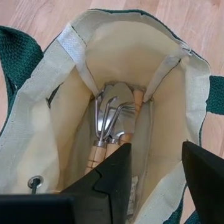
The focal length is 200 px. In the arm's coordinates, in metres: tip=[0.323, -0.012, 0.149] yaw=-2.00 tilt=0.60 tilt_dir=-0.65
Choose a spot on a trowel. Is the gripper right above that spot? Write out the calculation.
Trowel: at (119, 93)
Spot straight below the gripper: (127, 156)
Offset right in the image: about -0.012 m
Offset up in the image: about 0.075 m
Image right, in the arm's axes = (cos(yaw), sin(yaw)) = (cos(-2.00), sin(-2.00)) = (-0.416, -0.909)
Image up, in the arm's axes = (-sin(yaw), cos(yaw)) = (0.909, -0.416)
Move = offset right * image right + offset up * image up = -0.012 * (-0.416, -0.909) + 0.075 * (0.909, -0.416) = (0.073, -0.020) m
New position = tip + move = (0.323, -0.012) + (0.073, -0.020) = (0.396, -0.032) m
Distance to move = sqrt(0.073^2 + (-0.020)^2) = 0.076 m
Lined up (within 0.02 m)? 0.076 >= 0.02, so no
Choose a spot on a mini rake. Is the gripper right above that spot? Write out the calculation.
Mini rake: at (100, 144)
Spot straight below the gripper: (127, 156)
Offset right in the image: about -0.033 m
Offset up in the image: about 0.012 m
Image right, in the arm's axes = (cos(yaw), sin(yaw)) = (cos(-2.00), sin(-2.00)) = (-0.416, -0.909)
Image up, in the arm's axes = (-sin(yaw), cos(yaw)) = (0.909, -0.416)
Move = offset right * image right + offset up * image up = -0.033 * (-0.416, -0.909) + 0.012 * (0.909, -0.416) = (0.025, 0.025) m
New position = tip + move = (0.323, -0.012) + (0.025, 0.025) = (0.348, 0.013) m
Distance to move = sqrt(0.025^2 + 0.025^2) = 0.035 m
Lined up (within 0.02 m)? 0.035 >= 0.02, so no
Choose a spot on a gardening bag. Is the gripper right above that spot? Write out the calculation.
Gardening bag: at (76, 37)
Spot straight below the gripper: (127, 156)
Offset right in the image: about -0.048 m
Offset up in the image: about 0.075 m
Image right, in the arm's axes = (cos(yaw), sin(yaw)) = (cos(-2.00), sin(-2.00)) = (-0.416, -0.909)
Image up, in the arm's axes = (-sin(yaw), cos(yaw)) = (0.909, -0.416)
Move = offset right * image right + offset up * image up = -0.048 * (-0.416, -0.909) + 0.075 * (0.909, -0.416) = (0.088, 0.012) m
New position = tip + move = (0.323, -0.012) + (0.088, 0.012) = (0.411, 0.000) m
Distance to move = sqrt(0.088^2 + 0.012^2) = 0.089 m
Lined up (within 0.02 m)? 0.089 >= 0.02, so no
